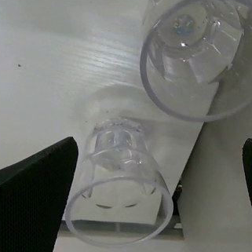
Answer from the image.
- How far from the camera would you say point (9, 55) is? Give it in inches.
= 7.9
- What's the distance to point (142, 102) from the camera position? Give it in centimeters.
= 22.6
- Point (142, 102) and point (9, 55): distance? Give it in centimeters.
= 9.2
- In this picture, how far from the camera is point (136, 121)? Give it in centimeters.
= 23.6
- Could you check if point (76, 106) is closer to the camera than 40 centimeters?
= yes
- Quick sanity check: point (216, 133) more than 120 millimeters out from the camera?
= yes
